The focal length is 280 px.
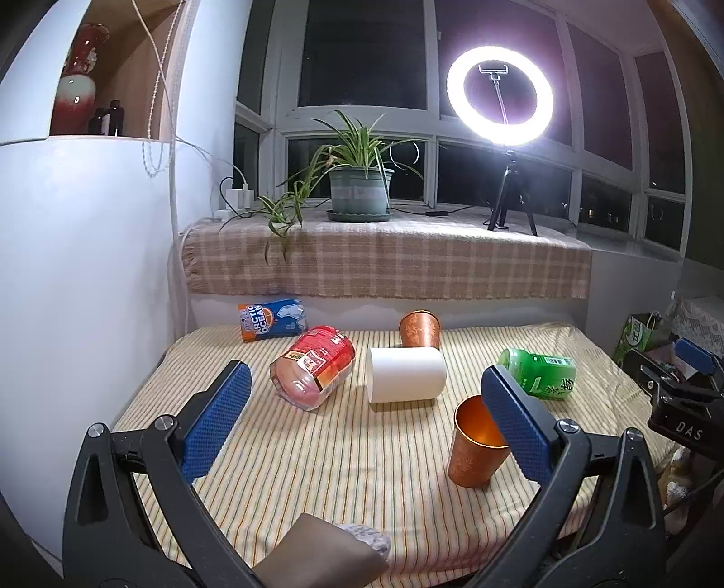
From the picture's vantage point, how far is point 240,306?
461 mm

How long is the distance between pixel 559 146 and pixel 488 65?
101.5 centimetres

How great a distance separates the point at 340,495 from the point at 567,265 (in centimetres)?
62.1

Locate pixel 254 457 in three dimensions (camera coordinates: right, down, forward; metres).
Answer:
(-0.118, 0.187, 0.245)

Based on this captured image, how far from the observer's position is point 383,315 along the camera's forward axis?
1.788ft

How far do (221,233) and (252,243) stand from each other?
0.073 m

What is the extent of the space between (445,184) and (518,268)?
2.614ft

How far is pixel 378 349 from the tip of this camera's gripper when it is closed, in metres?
0.214

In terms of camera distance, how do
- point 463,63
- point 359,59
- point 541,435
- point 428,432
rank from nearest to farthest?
point 541,435 → point 428,432 → point 463,63 → point 359,59

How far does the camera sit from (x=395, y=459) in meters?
0.257

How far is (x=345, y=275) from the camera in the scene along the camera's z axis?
513mm

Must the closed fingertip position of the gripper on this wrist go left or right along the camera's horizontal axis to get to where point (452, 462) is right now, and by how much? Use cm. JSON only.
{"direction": "right", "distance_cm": 8.5}

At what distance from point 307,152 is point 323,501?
1258 mm

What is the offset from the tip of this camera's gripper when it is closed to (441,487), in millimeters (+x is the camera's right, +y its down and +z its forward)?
(78, 167, 87)

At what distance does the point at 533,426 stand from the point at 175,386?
44.7 cm

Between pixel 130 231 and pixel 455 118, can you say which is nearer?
pixel 130 231

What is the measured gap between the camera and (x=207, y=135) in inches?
21.03

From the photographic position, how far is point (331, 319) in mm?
546

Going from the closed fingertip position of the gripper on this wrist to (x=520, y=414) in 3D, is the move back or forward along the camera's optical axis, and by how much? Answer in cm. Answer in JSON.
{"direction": "back", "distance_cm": 5.8}

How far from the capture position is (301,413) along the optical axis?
1.056 feet

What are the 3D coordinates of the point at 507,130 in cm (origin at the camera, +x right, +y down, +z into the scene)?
(32.7, -35.3, 50.0)

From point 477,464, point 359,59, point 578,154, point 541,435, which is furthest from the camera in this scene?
point 578,154

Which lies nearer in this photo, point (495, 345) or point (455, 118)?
point (495, 345)

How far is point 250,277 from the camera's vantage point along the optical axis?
1.678 ft

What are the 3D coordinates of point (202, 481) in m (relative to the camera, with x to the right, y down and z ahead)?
(-0.168, 0.203, 0.199)

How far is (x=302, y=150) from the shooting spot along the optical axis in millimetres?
1137

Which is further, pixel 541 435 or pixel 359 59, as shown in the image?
pixel 359 59
